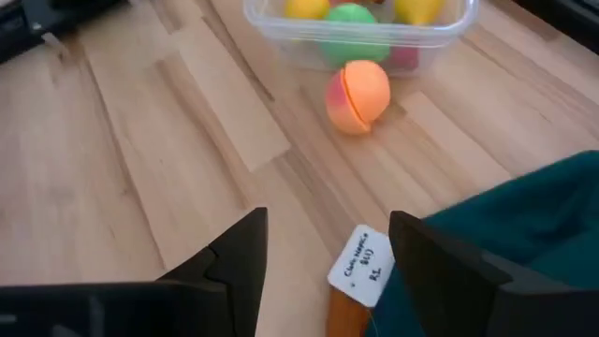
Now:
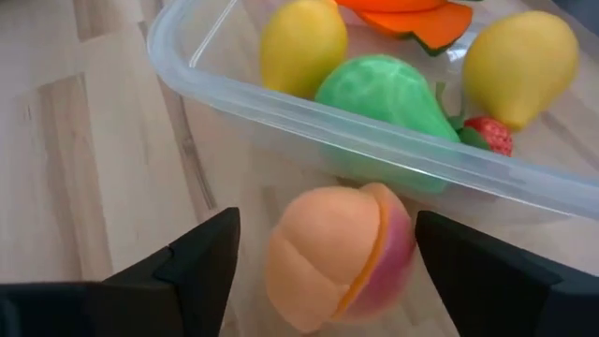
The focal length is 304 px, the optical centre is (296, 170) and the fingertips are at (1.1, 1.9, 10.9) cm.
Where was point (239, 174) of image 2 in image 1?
[284, 84]
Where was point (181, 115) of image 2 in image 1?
[244, 63]
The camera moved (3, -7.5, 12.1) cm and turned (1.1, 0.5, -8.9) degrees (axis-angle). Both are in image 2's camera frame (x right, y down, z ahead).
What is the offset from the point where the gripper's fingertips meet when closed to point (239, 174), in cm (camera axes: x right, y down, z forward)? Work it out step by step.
Match in image 1: (284, 84)
Lens distortion: small
Without the rotation = (284, 84) rotated by (-1.1, -0.5, 8.9) degrees = (294, 89)
Shift in y = 89 − 174 = -85 px
Pixels from centre = 89 − 170 = -81 px
Depth = (focal length × move down − pixels from centre × move ahead) / shift = (304 × (-7.5) − (-81) × 12.1) / (-85) = (-2280 − (-980.1)) / (-85) = -1299.9 / (-85) = 15.3 cm
Right of the camera = (x − centre x) × depth / focal length = (239 − 296) × 15.3 / 304 = -2.9 cm
Down from the camera = (y − centre y) × depth / focal length = (174 − 170) × 15.3 / 304 = 0.2 cm
From the fingertips = (right, down, depth) − fingertips = (-2.9, 0.2, 15.3) − (1.1, 1.9, 10.9) = (-4.0, -1.7, 4.4) cm
If I closed now, would that point be between the fingertips? no
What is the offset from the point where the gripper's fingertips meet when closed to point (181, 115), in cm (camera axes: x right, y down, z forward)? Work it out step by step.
Match in image 1: (244, 63)
Lens distortion: small
Without the rotation = (244, 63) rotated by (-1.1, -0.5, 8.9) degrees = (258, 62)
Shift in x = 258 − 181 = 77 px
Pixels from centre = 258 − 296 = -38 px
Depth = (focal length × move right − pixels from centre × move ahead) / shift = (304 × 3 − (-38) × 12.1) / 77 = (912 − (-459.8)) / 77 = 1371.8 / 77 = 17.8 cm
Right of the camera = (x − centre x) × depth / focal length = (181 − 296) × 17.8 / 304 = -6.7 cm
Down from the camera = (y − centre y) × depth / focal length = (115 − 170) × 17.8 / 304 = -3.2 cm
From the fingertips = (right, down, depth) − fingertips = (-6.7, -3.2, 17.8) − (1.1, 1.9, 10.9) = (-7.8, -5.1, 6.9) cm
If I closed now, would that point be between the fingertips? no
